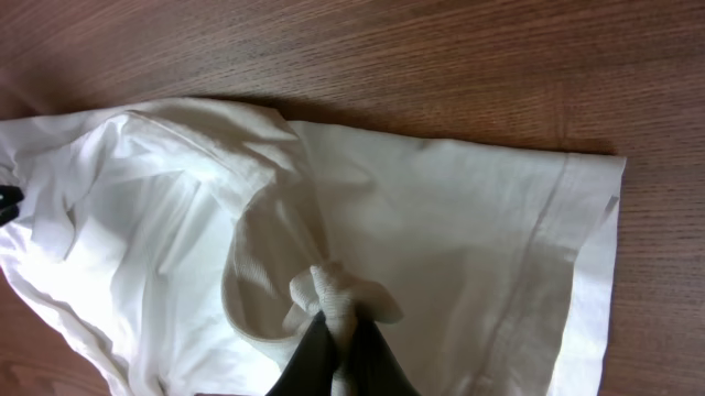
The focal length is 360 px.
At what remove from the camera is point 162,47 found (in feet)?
0.857

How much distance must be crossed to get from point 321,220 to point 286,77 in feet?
0.326

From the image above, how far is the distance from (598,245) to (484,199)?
67 mm

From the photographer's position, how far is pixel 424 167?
0.221 meters

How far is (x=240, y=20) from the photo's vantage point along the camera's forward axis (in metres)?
0.230

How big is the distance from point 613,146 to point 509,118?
0.052 m

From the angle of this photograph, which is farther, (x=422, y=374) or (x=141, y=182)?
(x=141, y=182)

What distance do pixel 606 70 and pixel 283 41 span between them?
17.8cm

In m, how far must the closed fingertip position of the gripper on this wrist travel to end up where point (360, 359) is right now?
0.028

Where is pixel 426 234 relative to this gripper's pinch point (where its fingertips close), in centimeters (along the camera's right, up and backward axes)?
(5.2, 1.0, -14.2)

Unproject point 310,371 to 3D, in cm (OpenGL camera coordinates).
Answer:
(-0.7, -3.0, -6.2)

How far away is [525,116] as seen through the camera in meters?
0.190

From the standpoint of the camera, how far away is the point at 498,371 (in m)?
0.244

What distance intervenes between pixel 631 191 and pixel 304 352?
0.198 meters

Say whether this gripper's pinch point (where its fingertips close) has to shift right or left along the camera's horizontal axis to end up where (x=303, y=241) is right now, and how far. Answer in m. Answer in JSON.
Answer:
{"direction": "left", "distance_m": 0.031}

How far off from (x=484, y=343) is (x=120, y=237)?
1.077ft

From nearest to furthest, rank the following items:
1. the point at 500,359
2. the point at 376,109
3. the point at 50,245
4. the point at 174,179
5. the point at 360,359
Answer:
1. the point at 360,359
2. the point at 376,109
3. the point at 500,359
4. the point at 174,179
5. the point at 50,245

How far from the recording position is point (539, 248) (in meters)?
0.213

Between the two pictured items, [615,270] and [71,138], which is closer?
[615,270]

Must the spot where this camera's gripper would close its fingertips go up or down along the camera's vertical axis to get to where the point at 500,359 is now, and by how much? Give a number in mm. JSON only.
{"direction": "down", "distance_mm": 76}

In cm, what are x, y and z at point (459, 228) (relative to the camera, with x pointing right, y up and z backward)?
(7.0, -2.0, -22.7)

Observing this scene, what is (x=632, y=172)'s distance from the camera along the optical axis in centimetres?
18.2

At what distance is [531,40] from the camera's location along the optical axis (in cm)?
17.7

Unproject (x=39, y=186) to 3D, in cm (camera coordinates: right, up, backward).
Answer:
(-31.3, 1.1, -35.7)

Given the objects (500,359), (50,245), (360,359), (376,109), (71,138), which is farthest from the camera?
(50,245)

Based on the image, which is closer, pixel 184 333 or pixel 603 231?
pixel 603 231

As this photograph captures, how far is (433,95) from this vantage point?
0.203m
